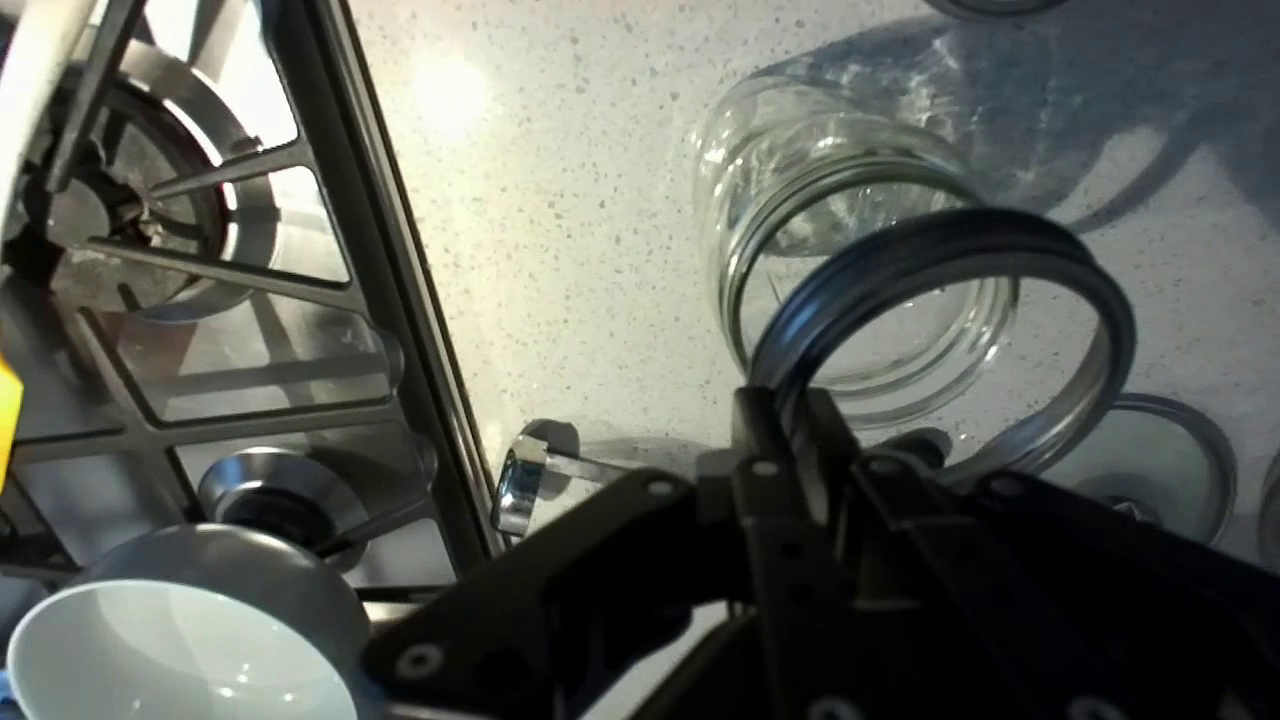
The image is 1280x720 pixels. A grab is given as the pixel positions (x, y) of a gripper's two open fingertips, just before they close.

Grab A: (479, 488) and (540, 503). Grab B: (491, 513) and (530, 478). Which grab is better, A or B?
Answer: A

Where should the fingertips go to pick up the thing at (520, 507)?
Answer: [[484, 462], [558, 481]]

